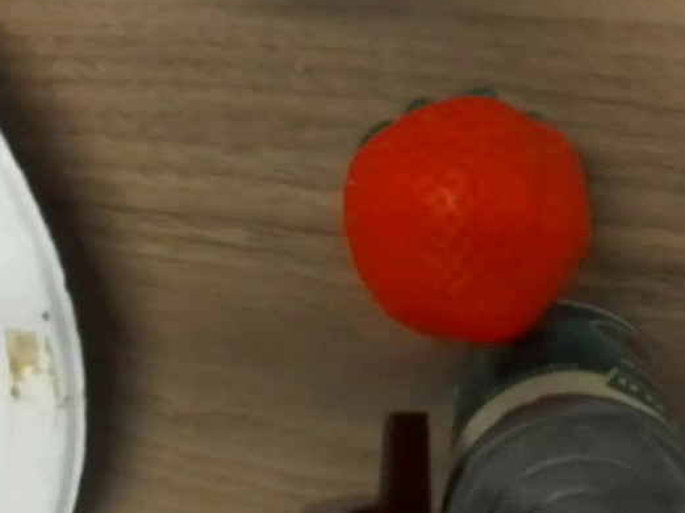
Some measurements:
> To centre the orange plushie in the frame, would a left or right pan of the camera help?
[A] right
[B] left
[A] right
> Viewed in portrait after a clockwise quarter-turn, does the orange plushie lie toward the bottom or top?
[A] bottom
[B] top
[A] bottom
